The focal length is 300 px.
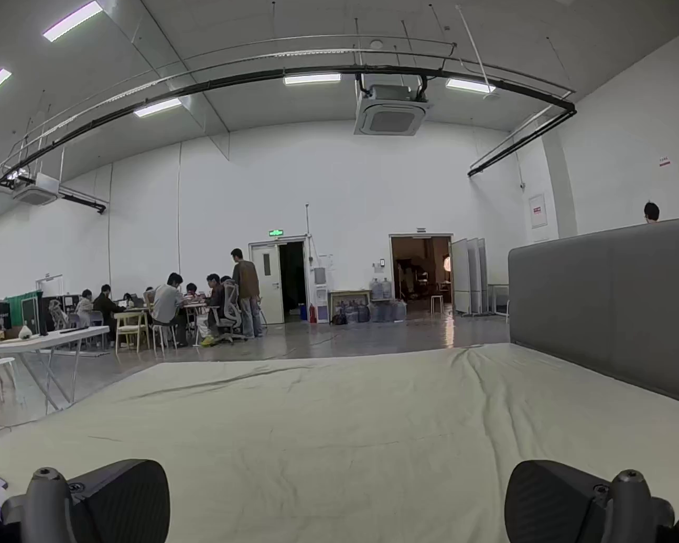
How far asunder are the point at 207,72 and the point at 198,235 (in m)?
4.019

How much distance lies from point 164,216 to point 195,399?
781.8 cm

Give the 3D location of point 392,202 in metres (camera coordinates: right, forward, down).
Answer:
(1.332, 7.426, -1.768)

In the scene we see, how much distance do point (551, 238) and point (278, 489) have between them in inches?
326.66

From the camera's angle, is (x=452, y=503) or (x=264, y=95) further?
(x=264, y=95)

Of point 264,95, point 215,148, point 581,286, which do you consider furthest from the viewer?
point 215,148

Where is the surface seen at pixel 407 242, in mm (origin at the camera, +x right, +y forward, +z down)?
(1794, 7843, -786)

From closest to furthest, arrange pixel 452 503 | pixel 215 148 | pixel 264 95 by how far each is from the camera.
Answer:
pixel 452 503
pixel 264 95
pixel 215 148

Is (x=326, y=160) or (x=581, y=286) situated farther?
(x=326, y=160)

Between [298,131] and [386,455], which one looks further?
[298,131]

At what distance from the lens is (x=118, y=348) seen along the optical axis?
4.362 metres

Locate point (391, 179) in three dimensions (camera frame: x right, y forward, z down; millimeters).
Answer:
(1338, 7456, -2393)

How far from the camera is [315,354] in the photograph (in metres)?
3.840

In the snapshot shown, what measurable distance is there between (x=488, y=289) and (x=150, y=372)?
6.950 metres

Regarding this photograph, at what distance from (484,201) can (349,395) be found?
804.4 cm

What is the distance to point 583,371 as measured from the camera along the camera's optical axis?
0.810 meters

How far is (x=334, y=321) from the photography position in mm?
6613

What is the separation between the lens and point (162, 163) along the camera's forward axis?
7.258 meters

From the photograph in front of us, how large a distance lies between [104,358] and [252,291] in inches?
114.16

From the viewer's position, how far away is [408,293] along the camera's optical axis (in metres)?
8.118

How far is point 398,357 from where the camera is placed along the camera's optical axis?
4.359ft

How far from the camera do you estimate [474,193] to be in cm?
749.5

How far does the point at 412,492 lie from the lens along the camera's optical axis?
1.281ft
